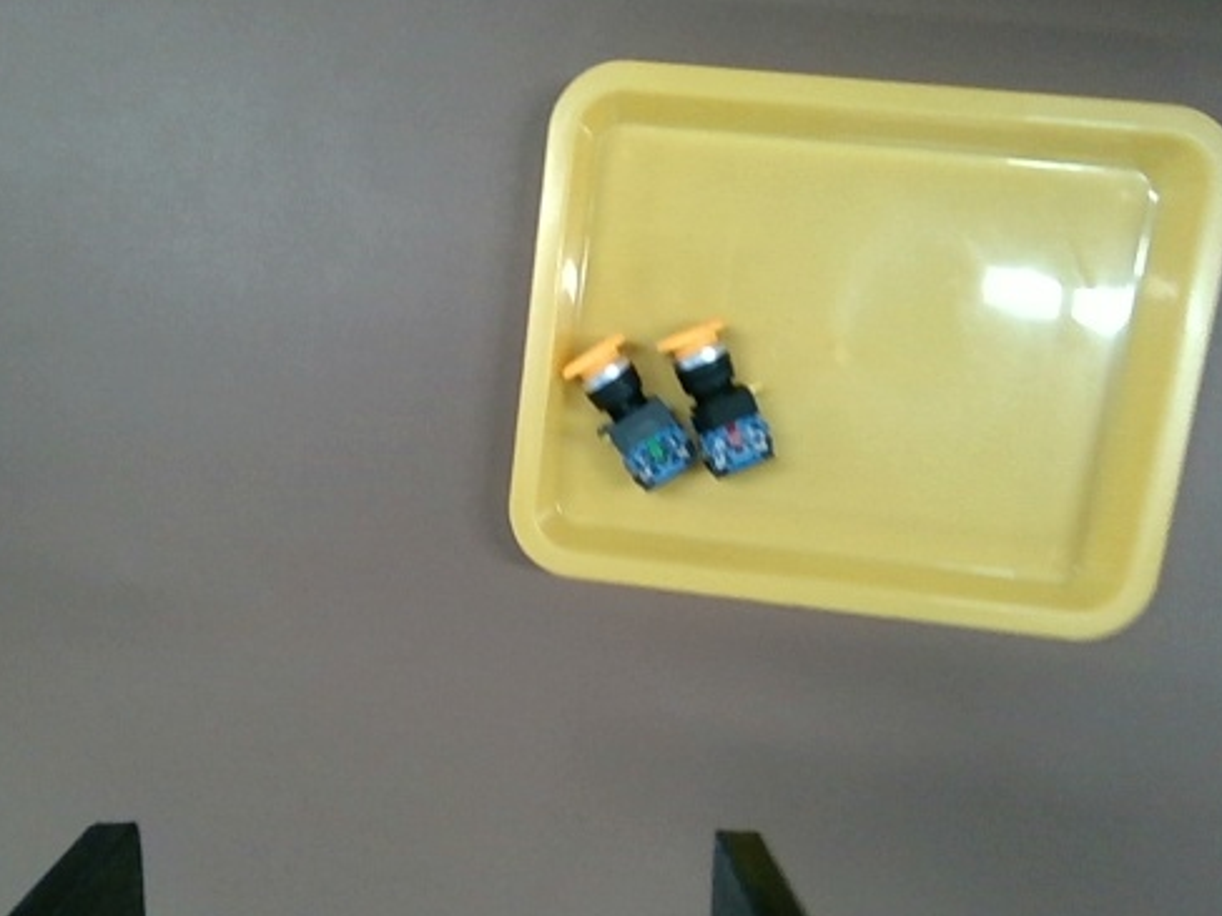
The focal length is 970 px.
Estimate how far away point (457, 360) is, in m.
0.542
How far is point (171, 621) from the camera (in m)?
0.582
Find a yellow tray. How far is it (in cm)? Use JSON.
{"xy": [947, 395], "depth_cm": 51.7}
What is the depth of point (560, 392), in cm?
53.1
